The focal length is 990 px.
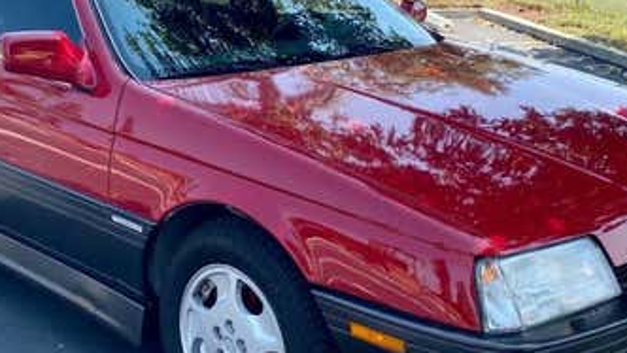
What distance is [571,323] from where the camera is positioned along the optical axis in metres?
2.61

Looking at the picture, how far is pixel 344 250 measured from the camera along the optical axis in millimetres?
2713

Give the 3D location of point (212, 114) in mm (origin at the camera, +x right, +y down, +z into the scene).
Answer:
(-326, -201, 3182)

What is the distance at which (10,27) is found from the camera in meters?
4.02

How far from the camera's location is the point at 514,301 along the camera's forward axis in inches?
101

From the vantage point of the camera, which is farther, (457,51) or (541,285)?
(457,51)

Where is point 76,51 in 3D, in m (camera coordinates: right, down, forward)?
(-0.85, -0.45, 3.52)

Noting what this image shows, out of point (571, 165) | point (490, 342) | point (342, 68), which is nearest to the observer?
point (490, 342)

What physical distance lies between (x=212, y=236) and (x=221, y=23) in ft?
3.74

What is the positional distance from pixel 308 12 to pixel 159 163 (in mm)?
1261

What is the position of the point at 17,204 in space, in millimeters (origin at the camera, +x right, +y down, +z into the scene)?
(-1183, 114, 3919)

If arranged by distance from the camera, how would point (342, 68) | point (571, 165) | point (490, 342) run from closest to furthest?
point (490, 342) → point (571, 165) → point (342, 68)

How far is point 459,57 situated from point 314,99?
112 centimetres

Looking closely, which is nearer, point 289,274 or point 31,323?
point 289,274

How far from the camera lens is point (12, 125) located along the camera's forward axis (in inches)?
151

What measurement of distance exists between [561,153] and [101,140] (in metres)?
1.56

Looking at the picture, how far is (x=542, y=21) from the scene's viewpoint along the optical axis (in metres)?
13.5

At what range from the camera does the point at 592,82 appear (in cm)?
407

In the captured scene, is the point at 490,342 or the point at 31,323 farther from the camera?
the point at 31,323

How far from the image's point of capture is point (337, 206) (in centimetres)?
274

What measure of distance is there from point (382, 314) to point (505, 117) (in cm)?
103

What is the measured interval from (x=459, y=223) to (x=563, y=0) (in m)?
15.3

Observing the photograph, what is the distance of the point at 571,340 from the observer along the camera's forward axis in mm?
2568
